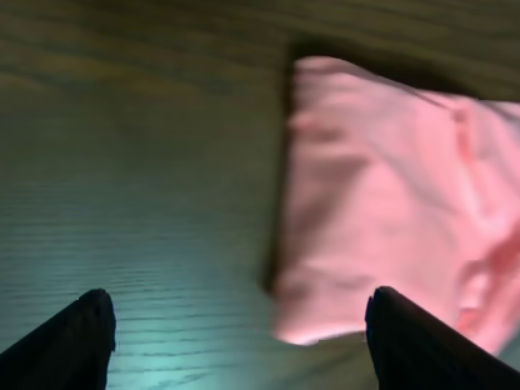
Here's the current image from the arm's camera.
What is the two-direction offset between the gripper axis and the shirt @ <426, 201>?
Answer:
137 mm right; 83 mm down.
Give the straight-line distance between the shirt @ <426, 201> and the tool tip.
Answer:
245 mm.
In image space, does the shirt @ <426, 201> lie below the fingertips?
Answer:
No.
